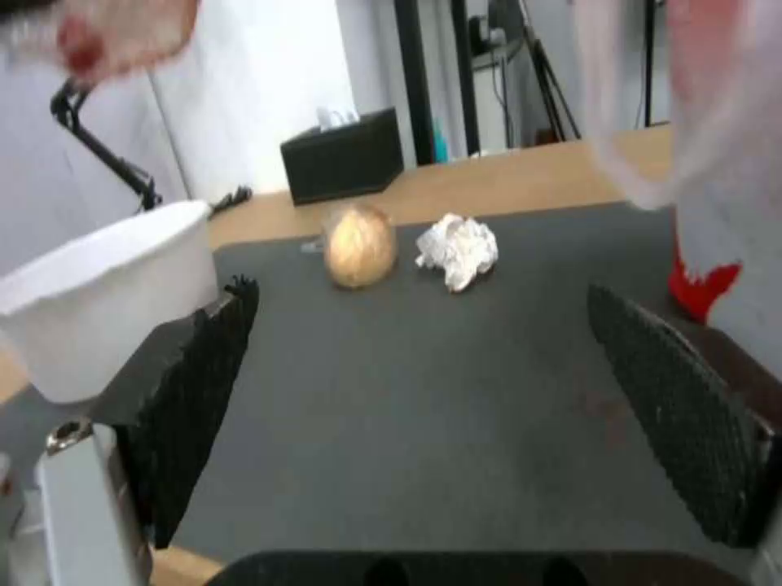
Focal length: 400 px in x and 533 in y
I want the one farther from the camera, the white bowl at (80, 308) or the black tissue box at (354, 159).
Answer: the black tissue box
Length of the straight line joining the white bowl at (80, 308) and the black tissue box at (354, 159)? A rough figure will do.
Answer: about 0.47 meters
